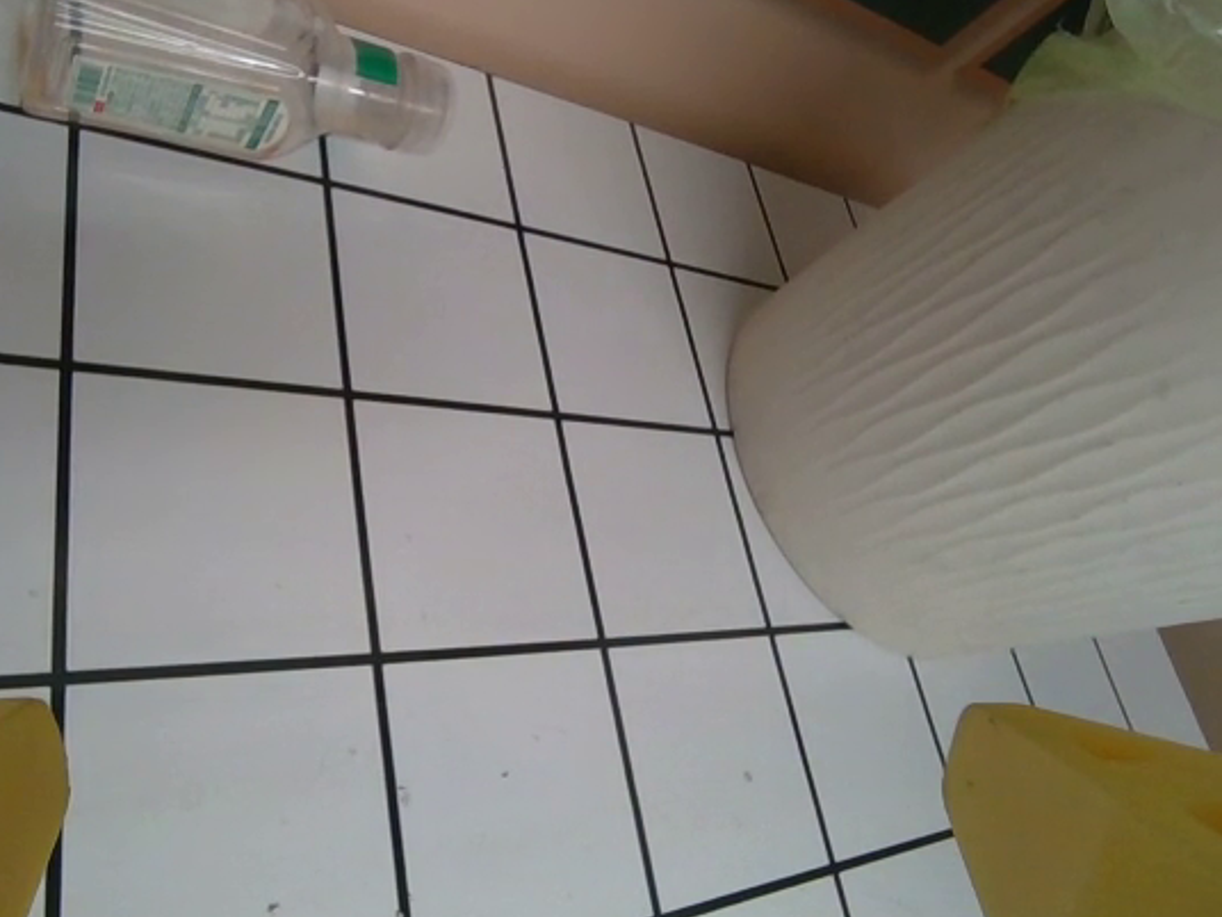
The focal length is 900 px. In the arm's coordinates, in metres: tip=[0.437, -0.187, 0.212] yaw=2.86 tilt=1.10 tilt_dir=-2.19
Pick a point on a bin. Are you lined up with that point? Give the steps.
Bin: at (999, 393)
Going straight down, the gripper lands at: (96, 872)
Gap right in the image: about 0.257 m
Gap up in the image: about 0.162 m
Image right, in the arm's axes = (cos(yaw), sin(yaw)) = (cos(2.86), sin(2.86)) = (-0.961, 0.278)
Image up, in the arm's axes = (-sin(yaw), cos(yaw)) = (-0.278, -0.961)
Move = gap right * image right + gap up * image up = 0.257 * (-0.961, 0.278) + 0.162 * (-0.278, -0.961) = (-0.292, -0.084) m
Target = tip + move = (0.437, -0.187) + (-0.292, -0.084) = (0.145, -0.271) m
Distance to move = sqrt((-0.292)^2 + (-0.084)^2) = 0.304 m
Lined up (within 0.02 m)? 0.304 >= 0.02, so no
